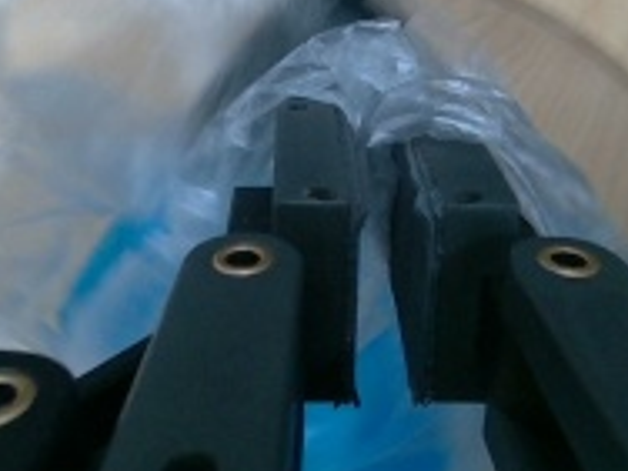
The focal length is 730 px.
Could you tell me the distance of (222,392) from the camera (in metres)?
0.063

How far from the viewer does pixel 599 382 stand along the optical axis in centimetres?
6.3

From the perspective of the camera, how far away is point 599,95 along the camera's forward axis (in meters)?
0.358

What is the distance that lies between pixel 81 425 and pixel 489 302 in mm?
48

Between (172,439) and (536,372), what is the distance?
1.42 inches

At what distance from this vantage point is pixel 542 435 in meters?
0.079

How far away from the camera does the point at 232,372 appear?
65mm

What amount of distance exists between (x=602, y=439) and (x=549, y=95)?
325 mm

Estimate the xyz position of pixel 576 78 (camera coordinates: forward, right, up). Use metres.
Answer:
(0.362, 0.133, 0.080)

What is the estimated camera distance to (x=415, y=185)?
9.6cm

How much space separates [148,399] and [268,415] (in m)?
0.010

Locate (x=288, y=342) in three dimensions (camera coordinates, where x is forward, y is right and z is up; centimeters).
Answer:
(6.9, -0.2, -1.0)

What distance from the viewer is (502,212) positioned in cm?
8.8

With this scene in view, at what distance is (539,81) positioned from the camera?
0.361 m

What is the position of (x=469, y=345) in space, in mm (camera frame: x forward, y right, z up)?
(91, 19, -14)

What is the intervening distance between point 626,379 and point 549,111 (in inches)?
12.33

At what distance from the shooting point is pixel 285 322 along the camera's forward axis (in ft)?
0.234

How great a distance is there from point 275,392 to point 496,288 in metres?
0.035
